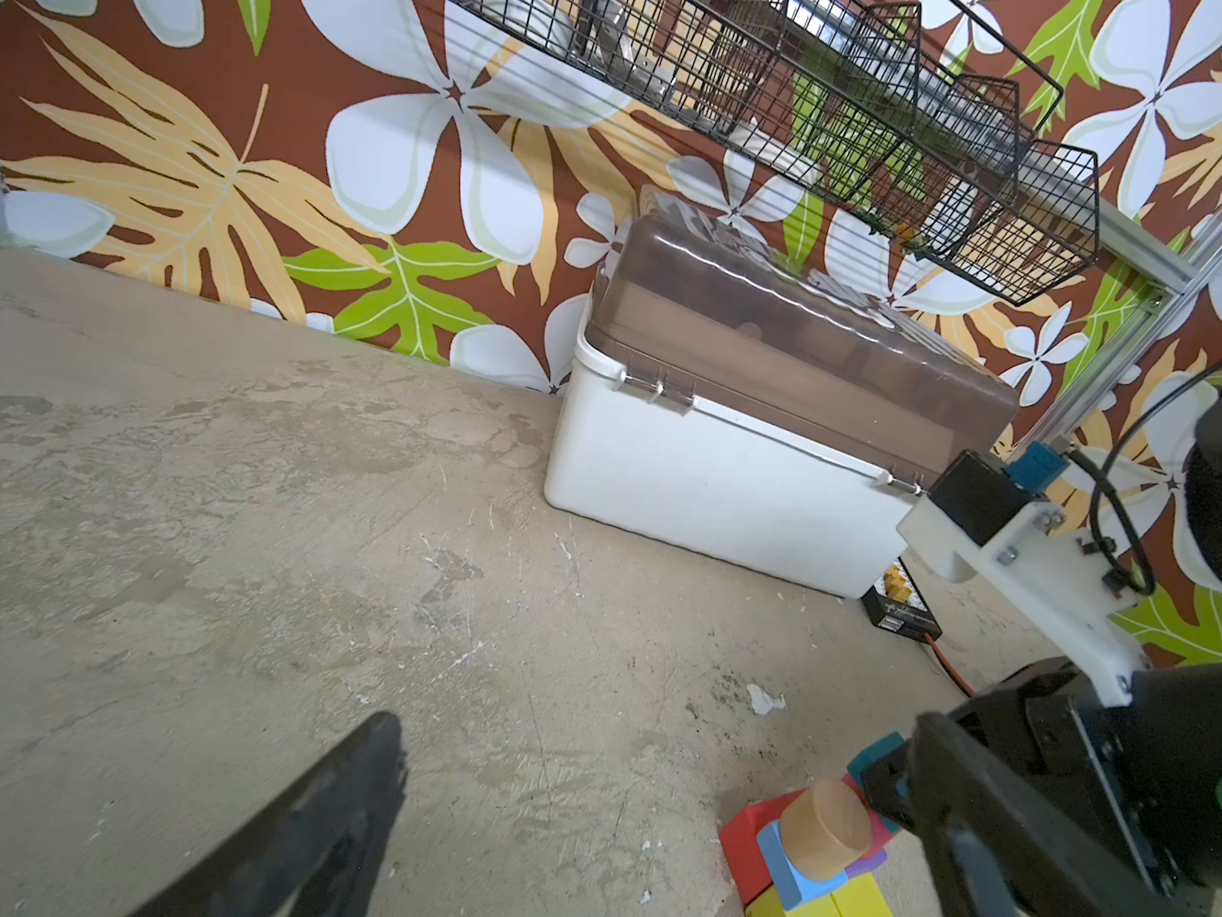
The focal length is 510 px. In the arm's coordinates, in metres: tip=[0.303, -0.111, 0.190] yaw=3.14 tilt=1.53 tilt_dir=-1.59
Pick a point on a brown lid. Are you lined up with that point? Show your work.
Brown lid: pixel (789, 348)
Where the gripper would land if lowered straight down: below the picture
Error right in the picture ~ 0.098 m
Error up in the picture ~ 0.279 m
Picture right, in the arm's axes = (cos(yaw), sin(yaw)) = (cos(3.14), sin(3.14)) = (-1.000, 0.002)
Picture up, in the arm's axes = (-sin(yaw), cos(yaw)) = (-0.002, -1.000)
Move = error right * picture right + error up * picture up = 0.098 * (-1.000, 0.002) + 0.279 * (-0.002, -1.000) = (-0.099, -0.279) m
Target = tip + move = (0.303, -0.111) + (-0.099, -0.279) = (0.204, -0.390) m
Distance to move = sqrt((-0.099)**2 + (-0.279)**2) = 0.296 m
Lined up (within 0.02 m)? 0.296 >= 0.02, so no
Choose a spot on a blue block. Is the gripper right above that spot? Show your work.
Blue block: pixel (789, 886)
Where the gripper would land if lowered straight down: below the picture
Error right in the picture ~ 0.128 m
Error up in the picture ~ 0.051 m
Picture right, in the arm's axes = (cos(yaw), sin(yaw)) = (cos(3.14), sin(3.14)) = (-1.000, 0.002)
Picture up, in the arm's axes = (-sin(yaw), cos(yaw)) = (-0.002, -1.000)
Move = error right * picture right + error up * picture up = 0.128 * (-1.000, 0.002) + 0.051 * (-0.002, -1.000) = (-0.128, -0.051) m
Target = tip + move = (0.303, -0.111) + (-0.128, -0.051) = (0.175, -0.162) m
Distance to move = sqrt((-0.128)**2 + (-0.051)**2) = 0.138 m
Lined up (within 0.02 m)? 0.138 >= 0.02, so no
